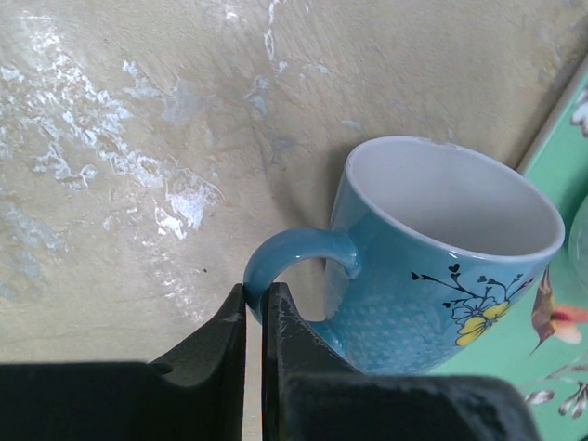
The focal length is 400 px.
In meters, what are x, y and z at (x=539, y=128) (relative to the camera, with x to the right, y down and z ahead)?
(0.129, -0.048, 0.211)

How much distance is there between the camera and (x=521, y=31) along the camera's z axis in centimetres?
19.1

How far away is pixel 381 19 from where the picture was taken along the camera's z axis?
0.18m

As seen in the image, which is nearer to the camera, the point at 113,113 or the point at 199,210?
the point at 113,113

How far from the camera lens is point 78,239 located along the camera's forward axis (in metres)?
0.19

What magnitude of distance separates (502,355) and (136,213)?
24.4cm

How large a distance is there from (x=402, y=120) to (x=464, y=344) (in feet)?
0.36

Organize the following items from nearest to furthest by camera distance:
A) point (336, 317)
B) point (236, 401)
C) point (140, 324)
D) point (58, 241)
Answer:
point (236, 401), point (336, 317), point (58, 241), point (140, 324)

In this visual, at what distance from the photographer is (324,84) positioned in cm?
18.6

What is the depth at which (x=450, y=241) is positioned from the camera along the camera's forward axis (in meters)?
0.18

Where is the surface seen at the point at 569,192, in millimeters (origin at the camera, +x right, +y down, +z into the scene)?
(154, -15, 225)

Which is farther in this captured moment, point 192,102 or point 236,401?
point 192,102

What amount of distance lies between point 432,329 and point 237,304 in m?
0.07

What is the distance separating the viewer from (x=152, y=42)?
0.17 m

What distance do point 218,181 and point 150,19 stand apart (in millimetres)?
75

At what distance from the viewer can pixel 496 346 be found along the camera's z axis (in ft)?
0.85

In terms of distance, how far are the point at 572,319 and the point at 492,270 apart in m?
0.19

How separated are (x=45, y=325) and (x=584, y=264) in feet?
0.93

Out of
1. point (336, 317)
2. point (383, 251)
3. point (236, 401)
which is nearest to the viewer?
point (236, 401)

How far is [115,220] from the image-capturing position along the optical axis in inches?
7.62

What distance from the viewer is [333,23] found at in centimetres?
17.7

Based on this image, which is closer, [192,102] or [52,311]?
[192,102]

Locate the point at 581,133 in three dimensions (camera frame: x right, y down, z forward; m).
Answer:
(0.151, -0.046, 0.212)
